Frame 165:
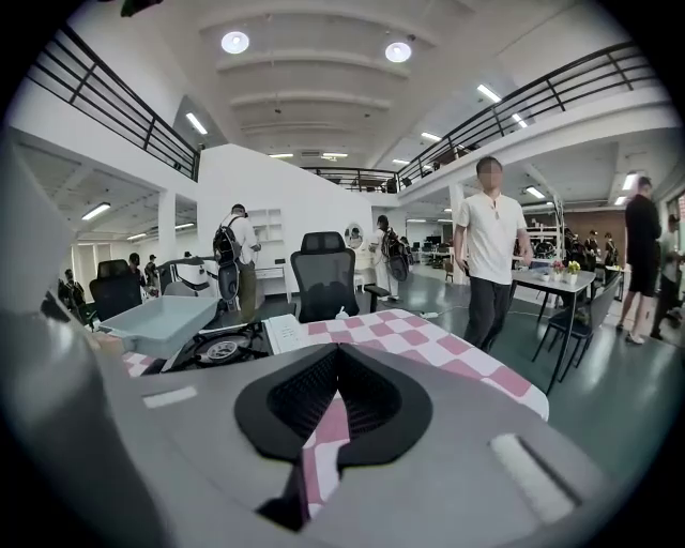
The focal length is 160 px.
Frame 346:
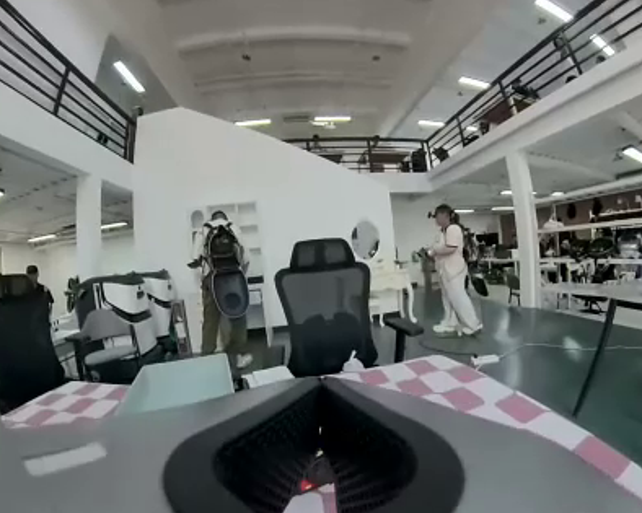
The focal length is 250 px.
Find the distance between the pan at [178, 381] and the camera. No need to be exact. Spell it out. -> Thirty-eight centimetres
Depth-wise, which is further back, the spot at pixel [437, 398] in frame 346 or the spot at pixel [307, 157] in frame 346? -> The spot at pixel [307, 157] in frame 346
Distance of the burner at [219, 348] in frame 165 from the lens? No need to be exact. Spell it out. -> Twenty-eight centimetres
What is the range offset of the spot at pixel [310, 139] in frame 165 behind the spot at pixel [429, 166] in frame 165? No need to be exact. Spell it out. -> One hundred eighty-two centimetres
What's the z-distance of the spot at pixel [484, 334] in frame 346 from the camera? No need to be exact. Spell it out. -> Two hundred fifty-seven centimetres
